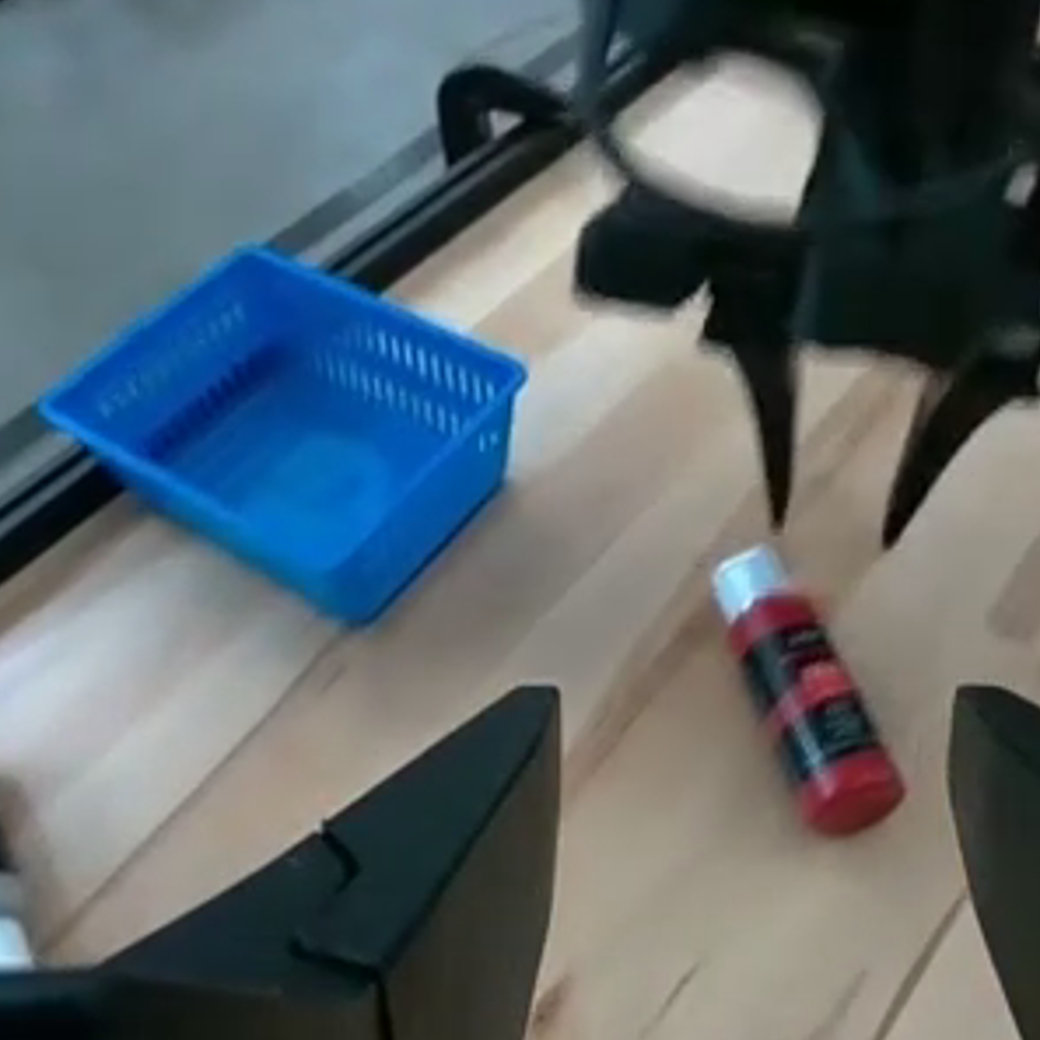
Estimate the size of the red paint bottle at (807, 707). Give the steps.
Actual size ≈ 10.1 cm
Opposite edges: (732, 557), (865, 823)
Size in pixels = √((865 - 732)² + (823 - 557)²) = 297 px
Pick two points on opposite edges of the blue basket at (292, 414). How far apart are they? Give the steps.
Actual size ≈ 15.4 cm
Opposite edges: (148, 317), (470, 517)
Size in pixels = √((470 - 148)² + (517 - 317)²) = 379 px
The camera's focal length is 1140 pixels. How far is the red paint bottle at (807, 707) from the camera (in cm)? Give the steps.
Depth = focal length · actual size / size in pixels = 1140 · 10.1 / 297 = 38.8 cm
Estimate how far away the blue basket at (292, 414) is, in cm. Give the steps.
Depth = focal length · actual size / size in pixels = 1140 · 15.4 / 379 = 46.3 cm
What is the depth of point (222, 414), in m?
0.48
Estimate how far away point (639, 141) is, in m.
0.61
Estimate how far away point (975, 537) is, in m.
0.43
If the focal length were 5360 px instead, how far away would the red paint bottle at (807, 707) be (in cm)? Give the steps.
Depth = focal length · actual size / size in pixels = 5360 · 10.1 / 297 = 182.3 cm
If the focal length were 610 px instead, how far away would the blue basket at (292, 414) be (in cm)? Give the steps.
Depth = focal length · actual size / size in pixels = 610 · 15.4 / 379 = 24.8 cm
